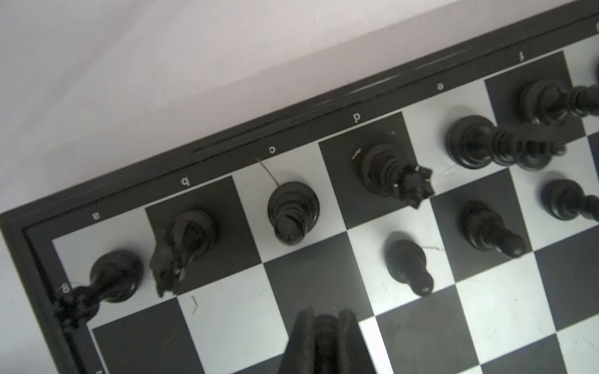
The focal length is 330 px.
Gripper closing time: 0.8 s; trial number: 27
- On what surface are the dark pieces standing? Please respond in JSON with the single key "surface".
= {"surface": "chessboard"}
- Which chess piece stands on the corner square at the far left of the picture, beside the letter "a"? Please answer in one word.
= Rook
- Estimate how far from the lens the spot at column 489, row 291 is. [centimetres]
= 13.6
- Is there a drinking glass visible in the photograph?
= No, there is no drinking glass visible in the photograph.
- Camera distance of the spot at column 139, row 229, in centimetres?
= 13.5
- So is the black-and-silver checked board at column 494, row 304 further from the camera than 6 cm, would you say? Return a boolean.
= true
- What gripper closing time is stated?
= The stated gripper closing time is 0.8 s.
